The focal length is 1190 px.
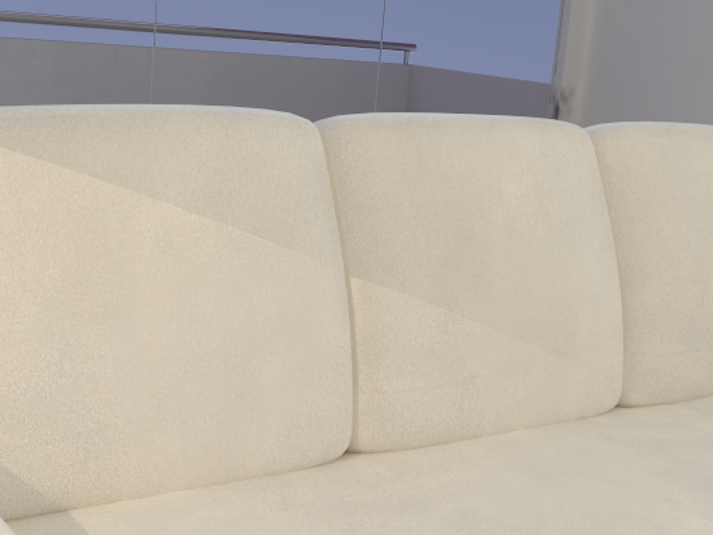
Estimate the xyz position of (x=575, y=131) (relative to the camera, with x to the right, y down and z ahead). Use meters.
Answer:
(0.38, -0.23, 2.04)

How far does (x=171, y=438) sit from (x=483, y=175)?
0.67 m

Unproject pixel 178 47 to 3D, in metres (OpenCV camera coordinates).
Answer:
(-0.64, -0.79, 4.28)

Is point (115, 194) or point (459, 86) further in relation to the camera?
point (459, 86)

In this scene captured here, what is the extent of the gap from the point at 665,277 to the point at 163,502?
1.02m

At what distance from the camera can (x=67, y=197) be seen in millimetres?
1469

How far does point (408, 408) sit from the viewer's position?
5.75 feet

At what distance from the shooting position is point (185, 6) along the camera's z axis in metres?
4.25

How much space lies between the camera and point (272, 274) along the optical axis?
1613 mm

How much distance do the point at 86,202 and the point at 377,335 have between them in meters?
0.48

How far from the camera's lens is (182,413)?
1.52 m

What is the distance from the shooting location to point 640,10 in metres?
5.14

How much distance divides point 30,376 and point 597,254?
99 centimetres

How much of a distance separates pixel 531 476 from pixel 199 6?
3.00 meters

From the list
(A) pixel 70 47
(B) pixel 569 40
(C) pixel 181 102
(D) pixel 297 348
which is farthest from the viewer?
(B) pixel 569 40

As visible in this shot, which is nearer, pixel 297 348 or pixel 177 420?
pixel 177 420

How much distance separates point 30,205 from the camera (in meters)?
1.44

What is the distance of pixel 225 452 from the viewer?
1562 millimetres

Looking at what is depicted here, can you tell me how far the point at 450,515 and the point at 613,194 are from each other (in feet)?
2.56

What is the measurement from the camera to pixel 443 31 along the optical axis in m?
4.95

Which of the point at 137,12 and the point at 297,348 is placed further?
the point at 137,12

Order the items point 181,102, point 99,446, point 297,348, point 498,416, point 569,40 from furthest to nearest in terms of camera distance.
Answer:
point 569,40 > point 181,102 > point 498,416 > point 297,348 > point 99,446

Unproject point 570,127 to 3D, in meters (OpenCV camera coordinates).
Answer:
(0.37, -0.24, 2.04)
